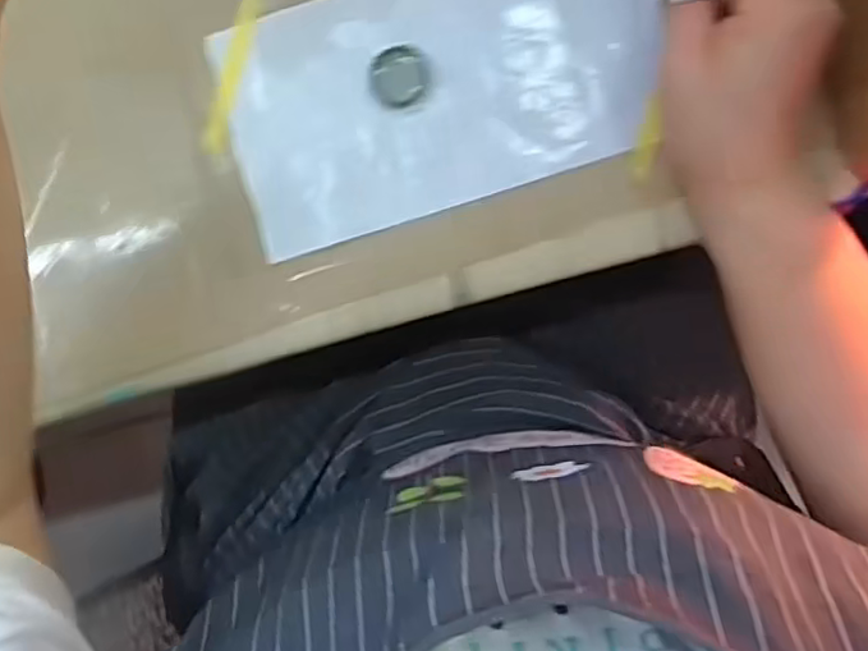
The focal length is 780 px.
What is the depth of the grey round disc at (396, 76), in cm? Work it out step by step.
Edges: (399, 45), (399, 109)
Actual size ≈ 3.2 cm
Size in pixels = 109 - 45 = 64 px
Distance = focal length · actual size / size in pixels = 780 · 3.2 / 64 = 39.0 cm
